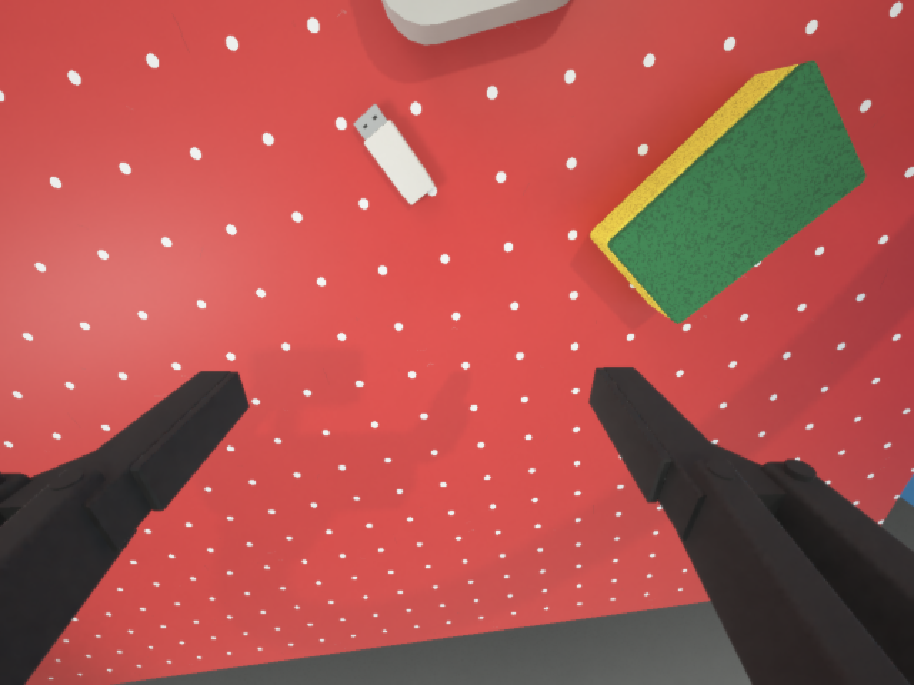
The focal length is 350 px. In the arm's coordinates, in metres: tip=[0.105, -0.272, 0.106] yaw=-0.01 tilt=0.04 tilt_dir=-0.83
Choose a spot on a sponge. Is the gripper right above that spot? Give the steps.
Sponge: pixel (733, 191)
Spot straight below the gripper: (429, 273)
Offset right in the image ≈ 0.148 m
Offset up in the image ≈ 0.046 m
Image right, in the arm's axes = (cos(yaw), sin(yaw)) = (cos(-0.01), sin(-0.01)) = (1.000, -0.010)
Image up, in the arm's axes = (-sin(yaw), cos(yaw)) = (0.010, 1.000)
Move = offset right * image right + offset up * image up = 0.148 * (1.000, -0.010) + 0.046 * (0.010, 1.000) = (0.148, 0.045) m
Goal = tip + move = (0.105, -0.272) + (0.148, 0.045) = (0.253, -0.227) m
Length of the move = sqrt(0.148^2 + 0.045^2) = 0.155 m
Lined up (within 0.02 m)? 0.155 >= 0.02, so no
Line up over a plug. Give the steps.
Plug: pixel (393, 154)
Spot straight below the gripper: (429, 273)
Offset right in the image ≈ -0.015 m
Offset up in the image ≈ 0.063 m
Image right, in the arm's axes = (cos(yaw), sin(yaw)) = (cos(-0.01), sin(-0.01)) = (1.000, -0.010)
Image up, in the arm's axes = (-sin(yaw), cos(yaw)) = (0.010, 1.000)
Move = offset right * image right + offset up * image up = -0.015 * (1.000, -0.010) + 0.063 * (0.010, 1.000) = (-0.014, 0.063) m
Goal = tip + move = (0.105, -0.272) + (-0.014, 0.063) = (0.091, -0.209) m
Length of the move = sqrt((-0.014)^2 + 0.063^2) = 0.065 m
Already lined up (within 0.02 m)? 0.065 >= 0.02, so no
